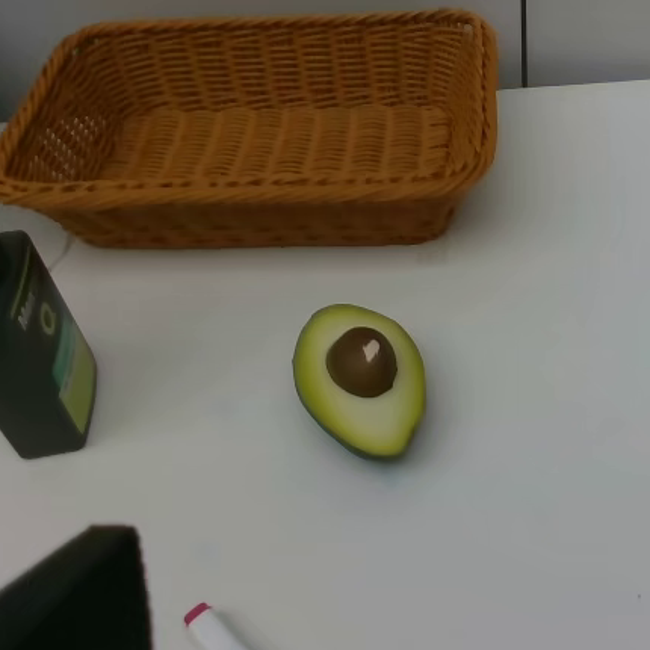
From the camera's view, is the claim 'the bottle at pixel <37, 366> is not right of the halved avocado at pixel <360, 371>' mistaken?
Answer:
no
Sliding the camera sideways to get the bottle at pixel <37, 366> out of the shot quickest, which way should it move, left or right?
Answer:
right
